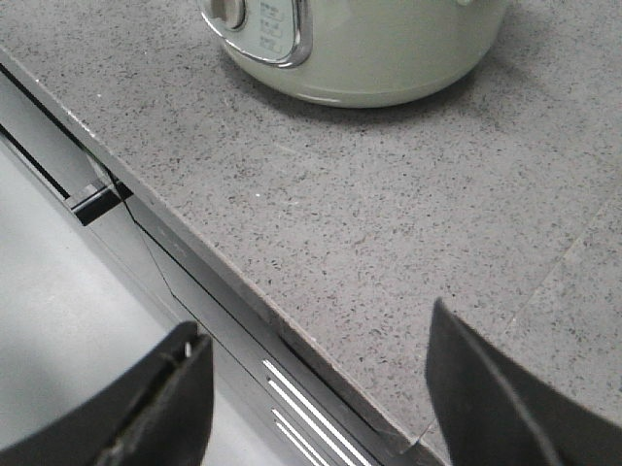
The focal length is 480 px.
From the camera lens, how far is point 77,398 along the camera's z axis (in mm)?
1091

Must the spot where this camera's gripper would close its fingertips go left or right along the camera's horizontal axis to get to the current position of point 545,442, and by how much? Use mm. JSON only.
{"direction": "right", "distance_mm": 29}

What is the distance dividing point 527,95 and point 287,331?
0.916ft

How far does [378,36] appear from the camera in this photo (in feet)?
0.996

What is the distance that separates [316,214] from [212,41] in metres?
0.204

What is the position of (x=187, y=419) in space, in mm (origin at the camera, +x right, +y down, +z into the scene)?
(-24, 40, 96)

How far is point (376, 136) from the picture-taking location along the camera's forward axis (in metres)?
0.369

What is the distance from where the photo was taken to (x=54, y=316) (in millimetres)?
1199

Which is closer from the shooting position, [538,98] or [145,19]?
[538,98]

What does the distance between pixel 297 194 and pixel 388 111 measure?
110mm

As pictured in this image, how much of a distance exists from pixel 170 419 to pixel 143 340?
3.833ft

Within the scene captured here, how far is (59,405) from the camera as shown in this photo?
108.1 cm

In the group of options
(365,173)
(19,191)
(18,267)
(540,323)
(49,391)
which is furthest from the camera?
(19,191)

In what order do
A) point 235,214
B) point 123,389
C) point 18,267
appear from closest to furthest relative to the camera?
point 123,389 → point 235,214 → point 18,267

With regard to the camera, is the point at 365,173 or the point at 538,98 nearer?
the point at 365,173

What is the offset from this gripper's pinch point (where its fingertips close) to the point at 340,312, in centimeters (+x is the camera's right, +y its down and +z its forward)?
(1.7, 2.3, 17.3)

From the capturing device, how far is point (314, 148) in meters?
0.361

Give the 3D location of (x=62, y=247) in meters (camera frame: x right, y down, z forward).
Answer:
(-0.663, 0.069, 1.304)

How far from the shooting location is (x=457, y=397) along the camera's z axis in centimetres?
9.5

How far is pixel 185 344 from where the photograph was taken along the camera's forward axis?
9.9cm

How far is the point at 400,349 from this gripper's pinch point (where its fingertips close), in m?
0.174

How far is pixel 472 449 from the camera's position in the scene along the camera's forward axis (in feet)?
0.291

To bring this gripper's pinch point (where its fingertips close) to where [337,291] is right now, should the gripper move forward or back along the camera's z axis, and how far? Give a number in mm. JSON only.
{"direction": "forward", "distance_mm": 180}

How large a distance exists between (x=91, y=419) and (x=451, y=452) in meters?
0.071

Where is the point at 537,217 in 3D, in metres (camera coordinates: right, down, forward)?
(0.158, -0.003, 0.331)

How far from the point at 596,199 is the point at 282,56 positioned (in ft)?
0.789

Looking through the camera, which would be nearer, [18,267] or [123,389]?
[123,389]
